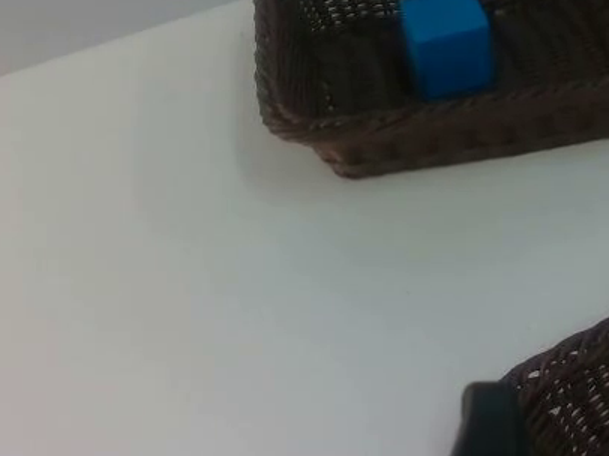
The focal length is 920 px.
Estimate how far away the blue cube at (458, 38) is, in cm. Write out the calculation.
Physical span ~ 5.2 cm
Edge pixels: (409, 50), (488, 32)
Apparent span = sqrt((488 - 409)**2 + (50 - 32)**2) = 81 px
Distance from the camera = focal length * physical span / apparent span = 920 * 5.2 / 81 = 59.1 cm
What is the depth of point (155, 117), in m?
0.66
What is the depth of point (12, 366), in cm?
53.0
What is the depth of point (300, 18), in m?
0.66
